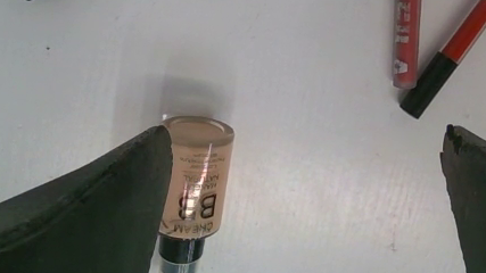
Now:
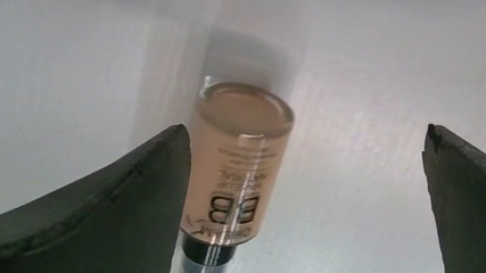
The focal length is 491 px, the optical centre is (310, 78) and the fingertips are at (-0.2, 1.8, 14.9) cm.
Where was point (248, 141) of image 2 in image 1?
[201, 150]
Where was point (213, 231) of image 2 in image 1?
[184, 227]
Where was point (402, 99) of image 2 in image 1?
[316, 111]
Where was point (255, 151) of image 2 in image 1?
[207, 156]
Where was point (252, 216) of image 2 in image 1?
[212, 212]
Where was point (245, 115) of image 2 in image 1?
[196, 132]
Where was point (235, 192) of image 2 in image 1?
[196, 192]
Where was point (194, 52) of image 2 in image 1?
[152, 97]
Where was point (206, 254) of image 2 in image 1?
[180, 251]
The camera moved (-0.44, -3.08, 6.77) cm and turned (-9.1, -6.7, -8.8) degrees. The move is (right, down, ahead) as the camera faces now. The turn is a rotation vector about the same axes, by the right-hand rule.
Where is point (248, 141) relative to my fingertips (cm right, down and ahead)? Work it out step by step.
In image 1: (201, 150)
Lens distortion: small
Without the rotation = (201, 150) rotated by (9.1, 6.7, 8.8) degrees = (257, 58)
Shift in y = 58 - 141 = -83 px
Pixels from centre = 58 - 78 = -20 px
Depth = (focal length * move down - pixels from centre * move ahead) / shift = (491 * (-3.08) - (-20) * 6.77) / (-83) = (-1512.28 - (-135.4)) / (-83) = -1376.88 / (-83) = 16.6 cm
Right of the camera = (x - centre x) * depth / focal length = (248 - 310) * 16.6 / 491 = -2.1 cm
Down from the camera = (y - centre y) * depth / focal length = (141 - 78) * 16.6 / 491 = 2.1 cm
Offset = (right, down, depth) - fingertips = (-2.1, 2.1, 16.6) - (-0.2, 1.8, 14.9) = (-1.9, 0.3, 1.7) cm
Would the fingertips close on that exact spot? maybe
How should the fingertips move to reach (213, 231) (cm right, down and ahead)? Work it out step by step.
In image 1: (184, 227)
Lens distortion: small
Without the rotation = (184, 227) rotated by (9.1, 6.7, 8.8) degrees = (232, 127)
Shift in y = 127 - 231 = -104 px
Pixels from centre = 127 - 78 = 49 px
Depth = (focal length * move down - pixels from centre * move ahead) / shift = (491 * (-3.08) - 49 * 6.77) / (-104) = (-1512.28 - 331.73) / (-104) = -1844.01 / (-104) = 17.7 cm
Right of the camera = (x - centre x) * depth / focal length = (213 - 310) * 17.7 / 491 = -3.5 cm
Down from the camera = (y - centre y) * depth / focal length = (231 - 78) * 17.7 / 491 = 5.5 cm
Offset = (right, down, depth) - fingertips = (-3.5, 5.5, 17.7) - (-0.2, 1.8, 14.9) = (-3.3, 3.7, 2.8) cm
Would the fingertips close on that exact spot? no
